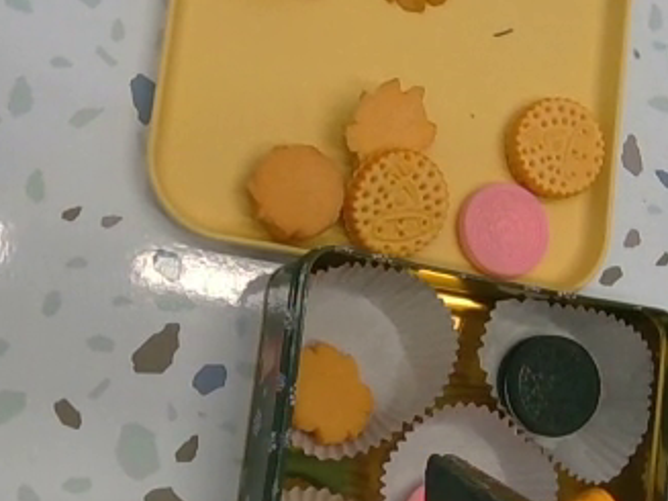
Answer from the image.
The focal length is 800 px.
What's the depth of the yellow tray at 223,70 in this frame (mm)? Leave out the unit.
356
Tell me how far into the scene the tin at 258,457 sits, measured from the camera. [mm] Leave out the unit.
309
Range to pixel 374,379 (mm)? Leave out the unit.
350
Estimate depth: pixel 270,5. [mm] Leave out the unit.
368
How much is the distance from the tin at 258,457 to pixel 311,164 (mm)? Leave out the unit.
125
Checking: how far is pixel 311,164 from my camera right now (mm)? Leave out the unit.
346
